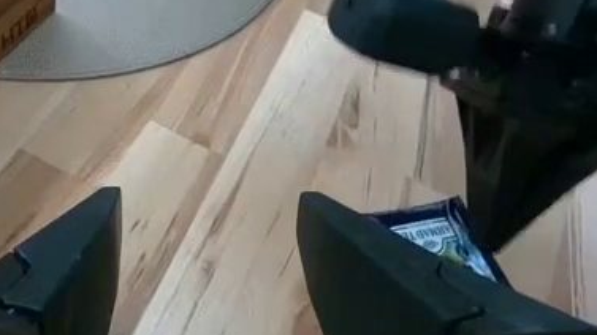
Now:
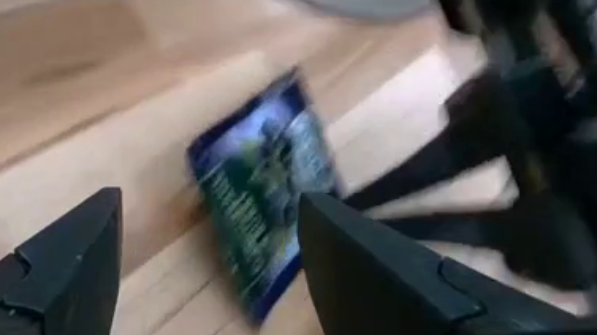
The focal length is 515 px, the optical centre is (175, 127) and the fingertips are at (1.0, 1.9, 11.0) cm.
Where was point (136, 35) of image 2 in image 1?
[52, 175]
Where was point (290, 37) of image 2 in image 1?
[173, 89]
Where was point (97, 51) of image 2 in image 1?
[29, 207]
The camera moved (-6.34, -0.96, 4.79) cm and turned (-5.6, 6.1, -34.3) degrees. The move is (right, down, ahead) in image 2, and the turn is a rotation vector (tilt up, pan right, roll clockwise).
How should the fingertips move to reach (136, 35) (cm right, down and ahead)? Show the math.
In image 1: (52, 175)
Lens distortion: small
With the camera's turn undone = (52, 175) rotated by (5.6, -6.1, 34.3) degrees = (4, 32)
Shift in x = 4 - 136 = -132 px
Pixels from centre = 4 - 175 = -171 px
Depth = (focal length × move right - pixels from centre × move ahead) / shift = (515 × (-6.34) - (-171) × 4.79) / (-132) = (-3265.1 - (-819.09)) / (-132) = -2446.01 / (-132) = 18.5 cm
Right of the camera = (x - centre x) × depth / focal length = (136 - 175) × 18.5 / 515 = -1.4 cm
Down from the camera = (y - centre y) × depth / focal length = (35 - 127) × 18.5 / 515 = -3.3 cm
From the fingertips = (right, down, depth) - fingertips = (-1.4, -3.3, 18.5) - (1.0, 1.9, 11.0) = (-2.4, -5.2, 7.5) cm
If I closed now, would that point be between the fingertips? no
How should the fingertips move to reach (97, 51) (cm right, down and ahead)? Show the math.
In image 1: (29, 207)
Lens distortion: small
With the camera's turn undone = (29, 207) rotated by (5.6, -6.1, 34.3) degrees = (-35, 45)
Shift in x = -35 - 97 = -132 px
Pixels from centre = -35 - 175 = -210 px
Depth = (focal length × move right - pixels from centre × move ahead) / shift = (515 × (-6.34) - (-210) × 4.79) / (-132) = (-3265.1 - (-1005.9)) / (-132) = -2259.2 / (-132) = 17.1 cm
Right of the camera = (x - centre x) × depth / focal length = (97 - 175) × 17.1 / 515 = -2.6 cm
Down from the camera = (y - centre y) × depth / focal length = (51 - 127) × 17.1 / 515 = -2.5 cm
From the fingertips = (right, down, depth) - fingertips = (-2.6, -2.5, 17.1) - (1.0, 1.9, 11.0) = (-3.6, -4.4, 6.1) cm
If I closed now, would that point be between the fingertips? no
